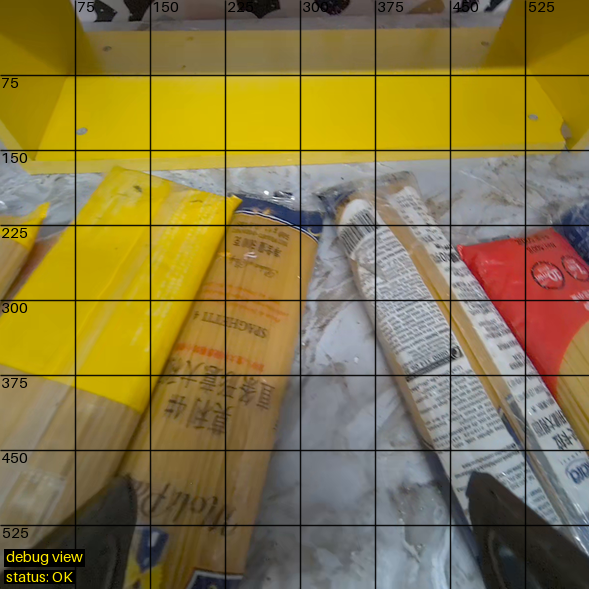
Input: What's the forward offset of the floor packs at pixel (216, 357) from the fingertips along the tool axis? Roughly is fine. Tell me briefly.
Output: It's 9 cm.
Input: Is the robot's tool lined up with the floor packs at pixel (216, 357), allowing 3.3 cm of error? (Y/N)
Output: N.
